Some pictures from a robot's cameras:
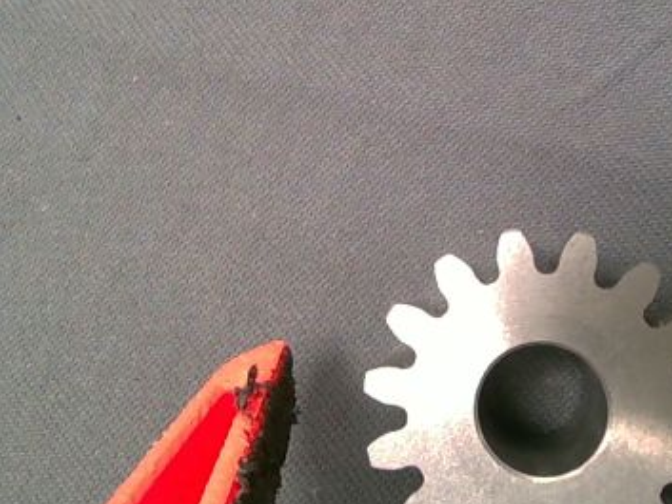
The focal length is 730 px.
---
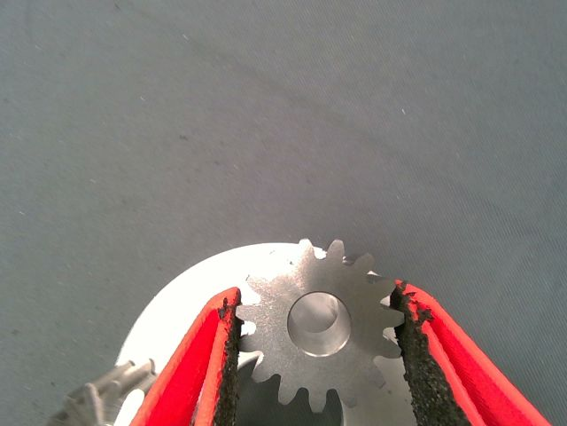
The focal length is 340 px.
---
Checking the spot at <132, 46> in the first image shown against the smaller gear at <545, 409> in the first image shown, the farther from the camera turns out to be the spot at <132, 46> in the first image shown.
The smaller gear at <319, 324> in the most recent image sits 8 centimetres from the camera.
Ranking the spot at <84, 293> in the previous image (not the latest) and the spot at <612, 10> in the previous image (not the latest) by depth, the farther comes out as the spot at <84, 293> in the previous image (not the latest).
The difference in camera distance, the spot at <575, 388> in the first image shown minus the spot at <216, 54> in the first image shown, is -2 centimetres.
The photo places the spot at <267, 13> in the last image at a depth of 17 centimetres.
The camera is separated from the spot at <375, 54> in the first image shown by 12 centimetres.
